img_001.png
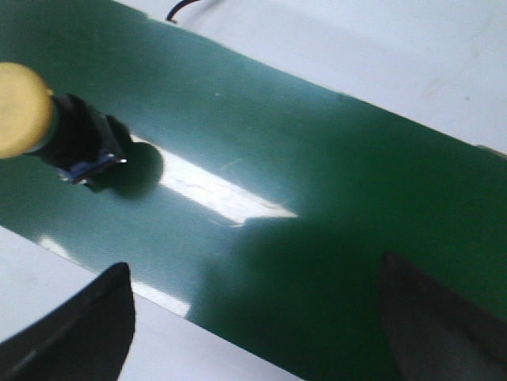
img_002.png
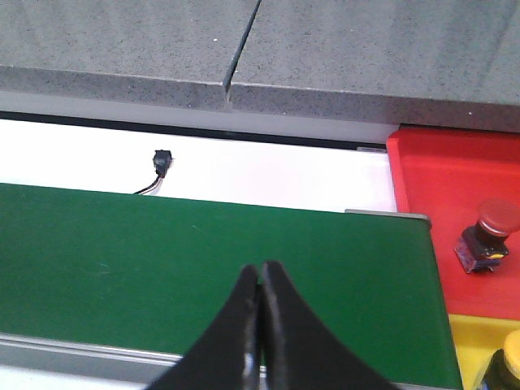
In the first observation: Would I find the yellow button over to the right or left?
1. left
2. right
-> 1. left
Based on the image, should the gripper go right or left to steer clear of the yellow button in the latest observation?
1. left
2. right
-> 1. left
